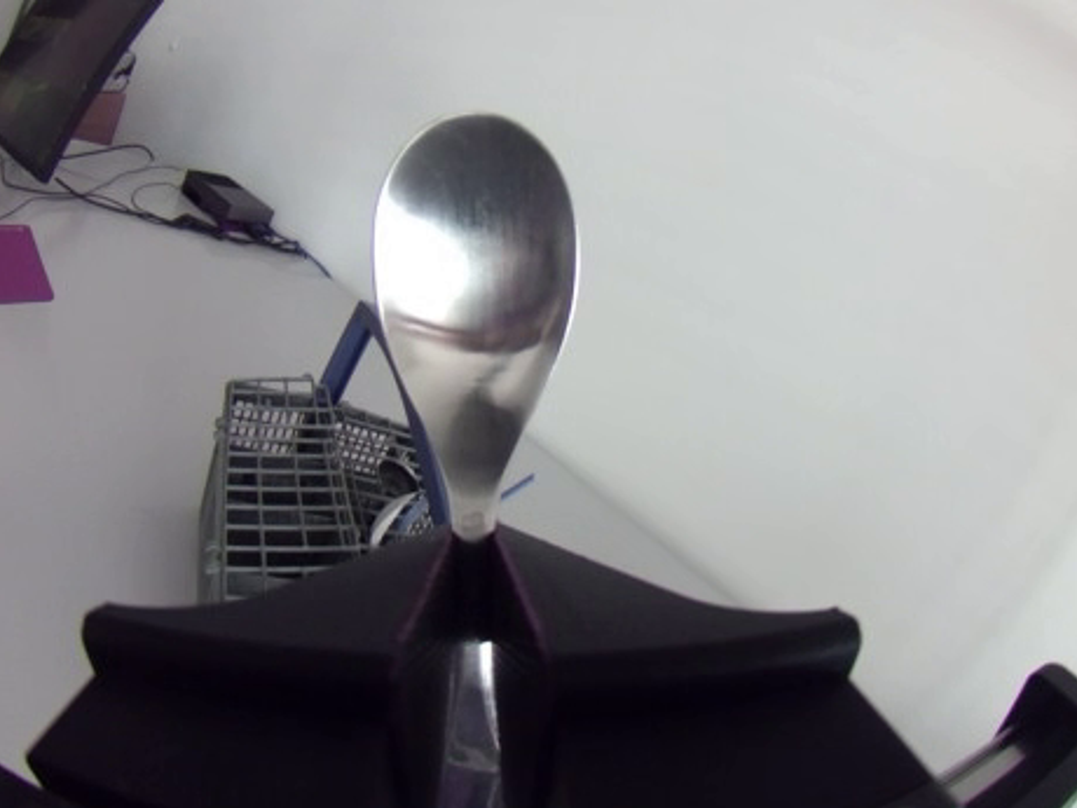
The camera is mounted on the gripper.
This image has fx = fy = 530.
Width across the spoon, please. Use a full sentence.
Side to side, the width of the spoon is about 33 mm.
Can you tell how far the spoon is from the camera? Use a full sentence.
The spoon has a depth from the camera of 93 mm.
